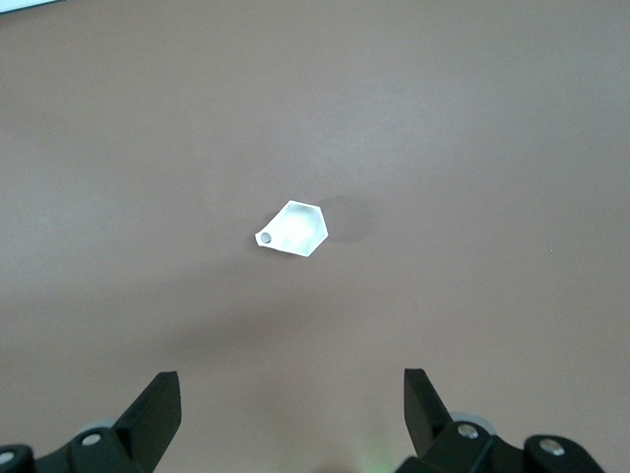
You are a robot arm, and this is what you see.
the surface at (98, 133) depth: 26 in
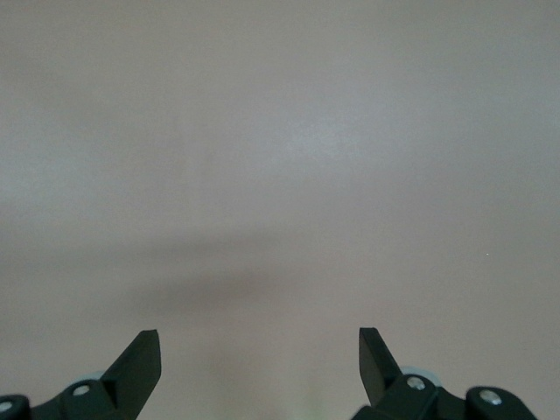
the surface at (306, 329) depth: 27 in
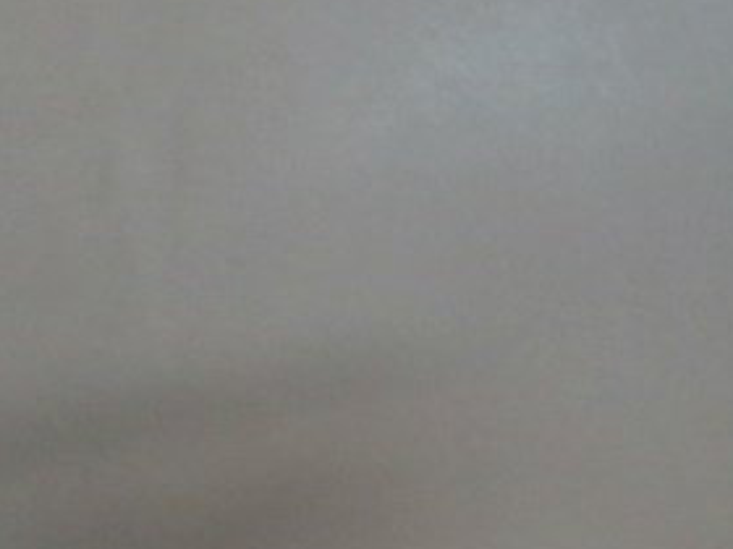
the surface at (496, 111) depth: 26 in
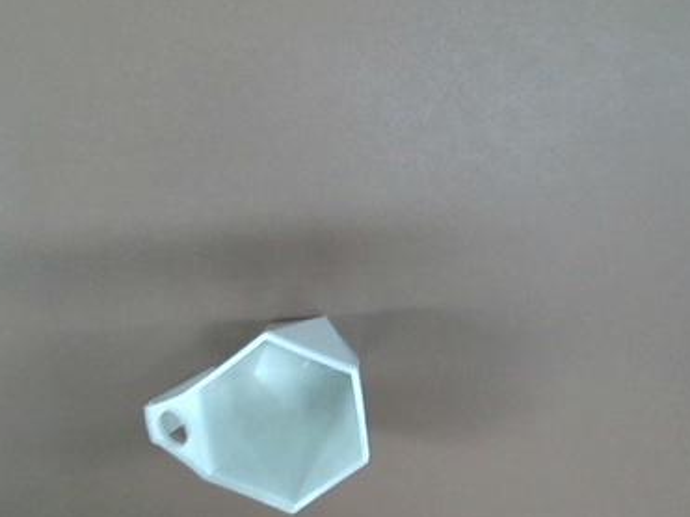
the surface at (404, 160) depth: 16 in
